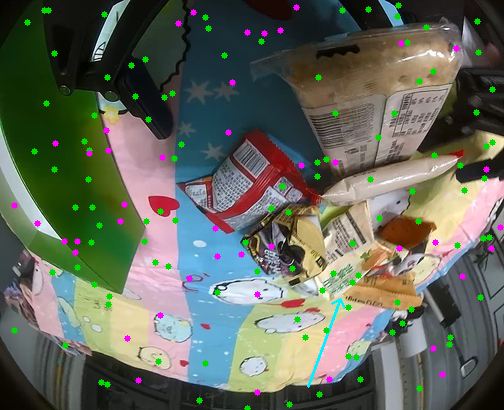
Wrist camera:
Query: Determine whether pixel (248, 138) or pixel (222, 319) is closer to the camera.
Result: Pixel (248, 138)
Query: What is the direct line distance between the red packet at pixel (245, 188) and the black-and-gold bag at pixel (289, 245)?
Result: 4.3 centimetres
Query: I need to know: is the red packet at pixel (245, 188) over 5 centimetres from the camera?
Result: Yes
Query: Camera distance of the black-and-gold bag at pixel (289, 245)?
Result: 11.2 centimetres
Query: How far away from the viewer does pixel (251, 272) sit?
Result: 21.2 centimetres
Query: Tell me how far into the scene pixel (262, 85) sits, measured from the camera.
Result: 8.9 centimetres
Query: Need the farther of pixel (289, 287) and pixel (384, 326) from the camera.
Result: Pixel (384, 326)
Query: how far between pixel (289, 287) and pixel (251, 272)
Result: 7.0 centimetres
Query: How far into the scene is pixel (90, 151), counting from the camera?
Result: 8.6 centimetres
